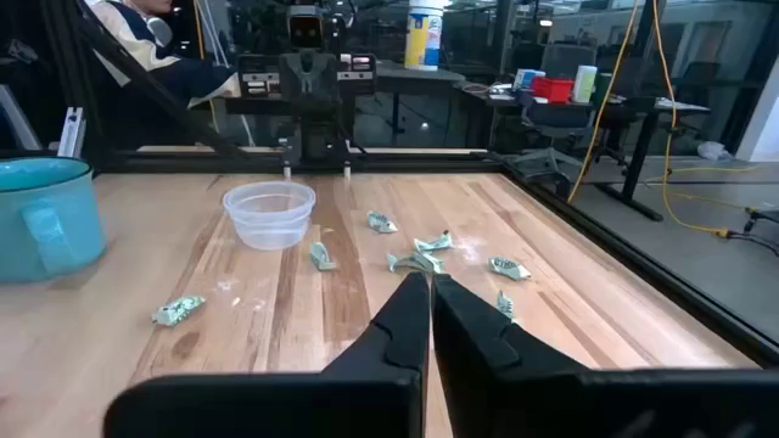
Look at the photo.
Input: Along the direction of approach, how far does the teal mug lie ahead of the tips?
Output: About 232 millimetres, forward only.
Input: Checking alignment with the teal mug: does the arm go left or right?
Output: For the teal mug, it's left.
